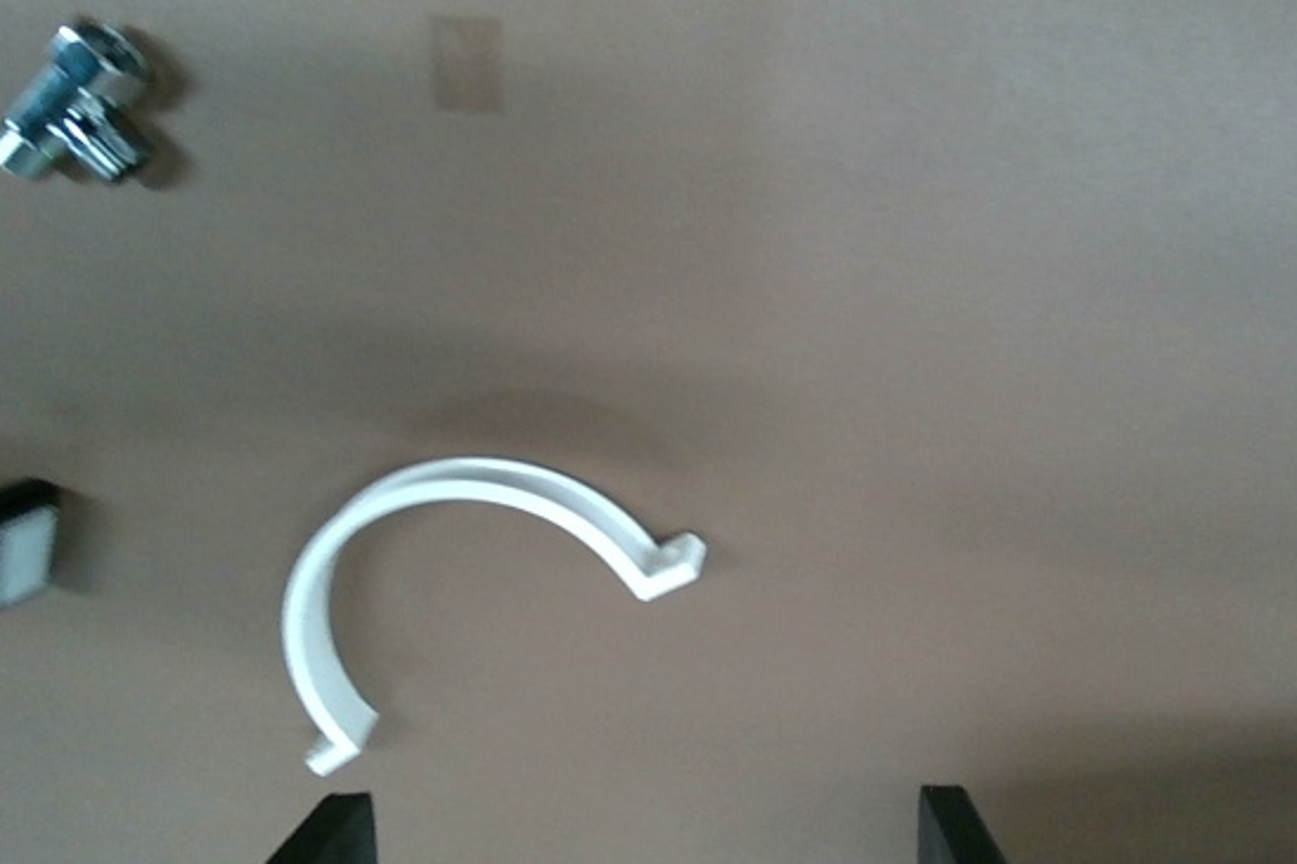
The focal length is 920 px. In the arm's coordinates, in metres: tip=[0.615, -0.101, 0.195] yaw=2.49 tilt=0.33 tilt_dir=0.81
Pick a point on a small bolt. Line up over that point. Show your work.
Small bolt: at (76, 100)
Going straight down, the gripper lands at: (702, 407)
Offset right in the picture ≈ -0.203 m
Offset up in the picture ≈ 0.113 m
Picture right, in the arm's axes = (cos(yaw), sin(yaw)) = (cos(2.49), sin(2.49)) = (-0.795, 0.606)
Picture up, in the arm's axes = (-sin(yaw), cos(yaw)) = (-0.606, -0.795)
Move = offset right × picture right + offset up × picture up = -0.203 × (-0.795, 0.606) + 0.113 × (-0.606, -0.795) = (0.093, -0.213) m
New position = tip + move = (0.615, -0.101) + (0.093, -0.213) = (0.708, -0.314) m
Distance to move = √(0.093² + (-0.213)²) = 0.232 m
Lined up before the move (within 0.02 m)? 0.232 ≥ 0.02, so no
